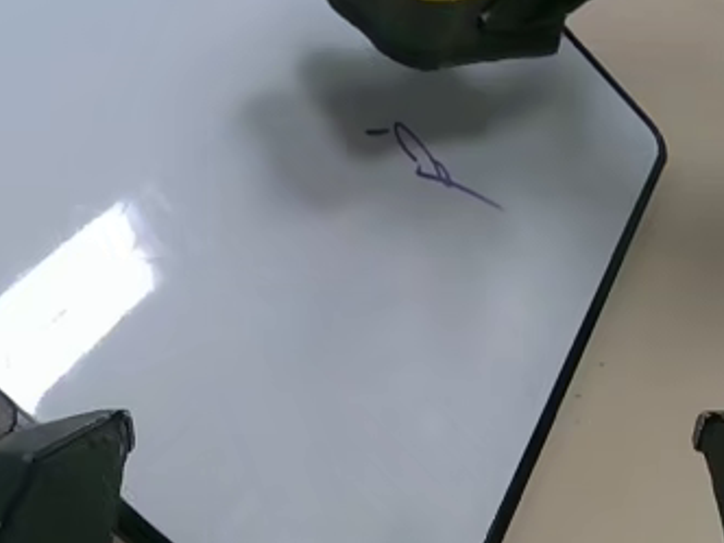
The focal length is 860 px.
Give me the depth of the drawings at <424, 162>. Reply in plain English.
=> The drawings at <424, 162> sits 27.6 cm from the camera.
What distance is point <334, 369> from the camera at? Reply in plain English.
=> The range from the camera to point <334, 369> is 21.7 cm.
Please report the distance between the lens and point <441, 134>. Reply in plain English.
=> Measured from the camera, point <441, 134> is 28.7 cm away.
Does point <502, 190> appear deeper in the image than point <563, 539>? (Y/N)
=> Y
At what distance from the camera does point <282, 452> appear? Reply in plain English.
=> Measured from the camera, point <282, 452> is 19.7 cm away.
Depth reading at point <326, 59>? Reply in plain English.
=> The camera is separated from point <326, 59> by 27.2 cm.
